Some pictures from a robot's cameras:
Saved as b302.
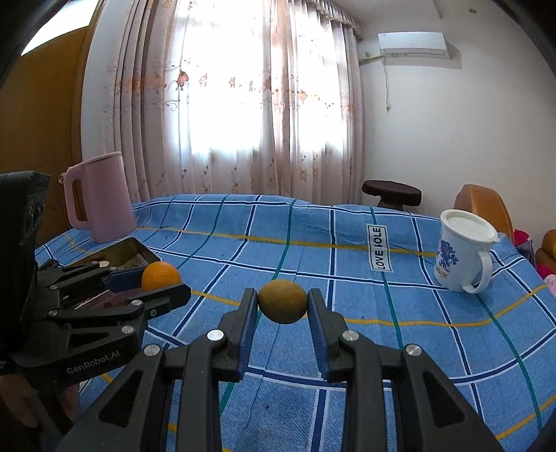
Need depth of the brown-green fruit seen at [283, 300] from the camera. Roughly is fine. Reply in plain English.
The camera is separated from the brown-green fruit seen at [283, 300] by 0.1 m.
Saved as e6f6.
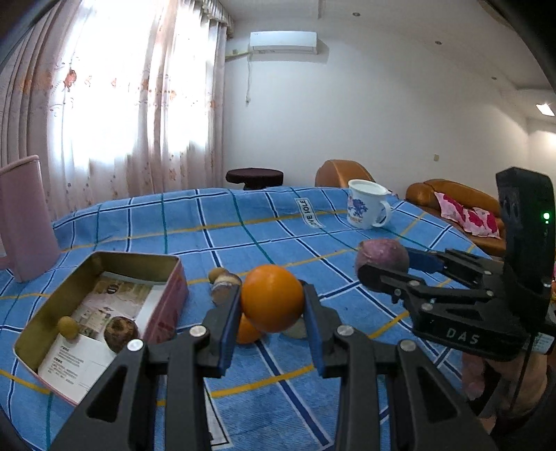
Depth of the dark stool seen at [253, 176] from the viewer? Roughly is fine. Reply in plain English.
In this image, the depth of the dark stool seen at [253, 176] is roughly 2.0 m.
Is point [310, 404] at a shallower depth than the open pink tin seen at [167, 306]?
Yes
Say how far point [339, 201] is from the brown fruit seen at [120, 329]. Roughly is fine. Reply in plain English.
Measured in 3D, the distance from point [339, 201] to the brown fruit seen at [120, 329] is 0.5 m.
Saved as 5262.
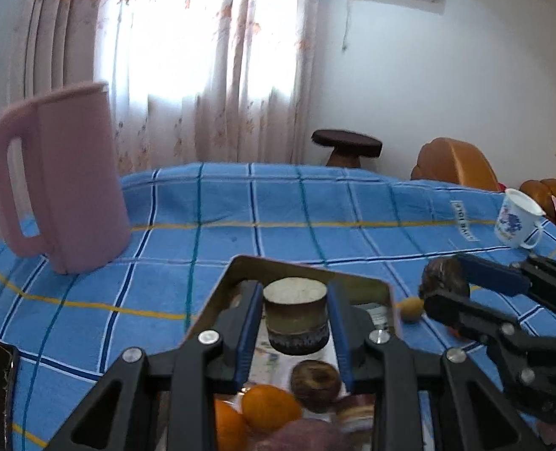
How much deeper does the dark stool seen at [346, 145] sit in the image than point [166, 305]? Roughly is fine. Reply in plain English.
Seen from the camera, the dark stool seen at [346, 145] lies further off than point [166, 305] by about 1.7 m.
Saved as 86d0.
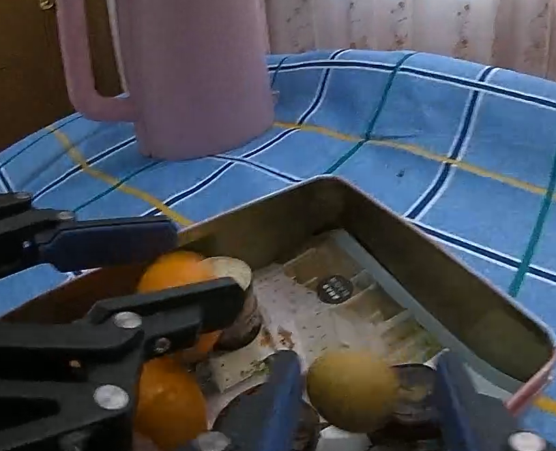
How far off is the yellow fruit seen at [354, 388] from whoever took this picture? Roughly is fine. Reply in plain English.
The estimated depth of the yellow fruit seen at [354, 388] from the camera is 0.1 m.
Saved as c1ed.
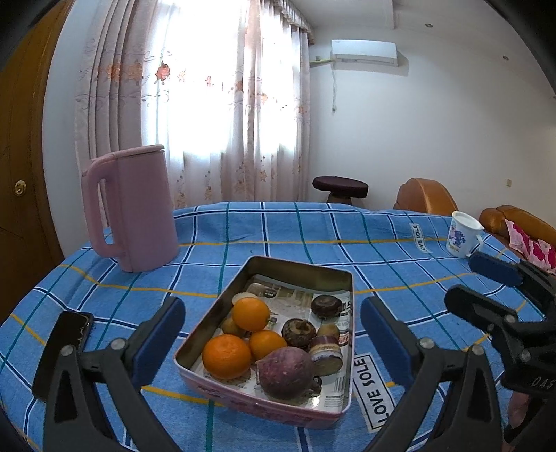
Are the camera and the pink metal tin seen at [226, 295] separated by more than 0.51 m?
No
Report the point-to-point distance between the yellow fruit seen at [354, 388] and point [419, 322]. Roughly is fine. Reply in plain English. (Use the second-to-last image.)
The straight-line distance between the yellow fruit seen at [354, 388] and point [419, 322] is 0.1 m.
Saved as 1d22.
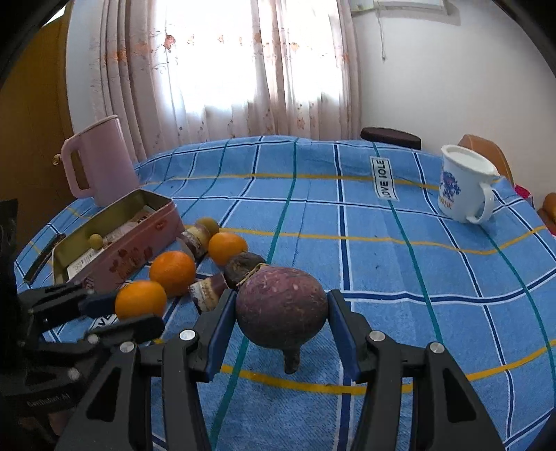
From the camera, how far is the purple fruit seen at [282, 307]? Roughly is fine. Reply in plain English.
In this image, the depth of the purple fruit seen at [282, 307] is roughly 0.1 m.
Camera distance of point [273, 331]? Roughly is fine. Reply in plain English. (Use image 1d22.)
The picture puts point [273, 331] at a depth of 0.1 m.
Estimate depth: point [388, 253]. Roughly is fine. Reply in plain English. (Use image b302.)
Point [388, 253] is at a depth of 0.3 m.
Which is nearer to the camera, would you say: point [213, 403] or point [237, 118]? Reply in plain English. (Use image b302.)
Looking at point [213, 403] and point [237, 118], the camera sits closer to point [213, 403].
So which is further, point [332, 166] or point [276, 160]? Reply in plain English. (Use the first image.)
Between point [332, 166] and point [276, 160], the object deeper in the scene is point [332, 166].
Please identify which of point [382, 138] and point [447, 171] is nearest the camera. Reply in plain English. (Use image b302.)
Of the two, point [382, 138] and point [447, 171], the one nearest the camera is point [447, 171].
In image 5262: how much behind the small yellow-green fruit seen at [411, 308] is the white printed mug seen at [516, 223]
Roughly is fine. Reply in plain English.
Relative to the small yellow-green fruit seen at [411, 308], the white printed mug seen at [516, 223] is further back by 0.1 m.
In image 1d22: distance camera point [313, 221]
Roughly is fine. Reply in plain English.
The distance from the camera to point [313, 221] comes out to 0.3 m.
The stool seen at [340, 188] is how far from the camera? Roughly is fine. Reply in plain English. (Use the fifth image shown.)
From the look of it, the stool seen at [340, 188] is 2.0 m from the camera.
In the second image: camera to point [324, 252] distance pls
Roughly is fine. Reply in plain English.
The distance between the lens and point [324, 252] is 0.3 m.
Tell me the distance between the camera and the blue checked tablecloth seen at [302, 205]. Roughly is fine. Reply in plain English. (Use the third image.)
The blue checked tablecloth seen at [302, 205] has a depth from the camera of 0.4 m.
